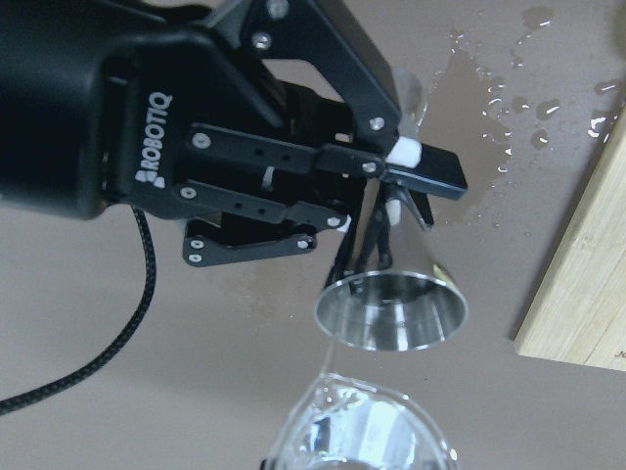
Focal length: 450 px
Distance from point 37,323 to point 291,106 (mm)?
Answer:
567 millimetres
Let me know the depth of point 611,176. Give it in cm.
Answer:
32.3 centimetres
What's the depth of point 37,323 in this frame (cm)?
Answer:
57.8 centimetres
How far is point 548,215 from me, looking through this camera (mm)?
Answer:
369 millimetres
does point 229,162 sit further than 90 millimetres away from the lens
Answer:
Yes
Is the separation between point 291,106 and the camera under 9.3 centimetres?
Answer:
No
